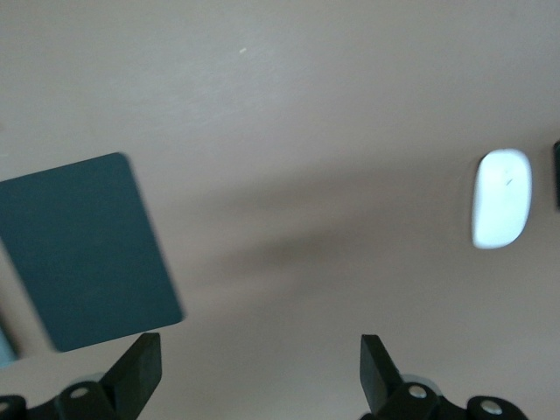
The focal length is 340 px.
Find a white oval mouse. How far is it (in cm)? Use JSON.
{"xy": [502, 185], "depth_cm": 37.3}
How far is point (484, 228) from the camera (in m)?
0.389
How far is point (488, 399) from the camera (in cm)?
9.7
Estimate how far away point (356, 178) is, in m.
0.382
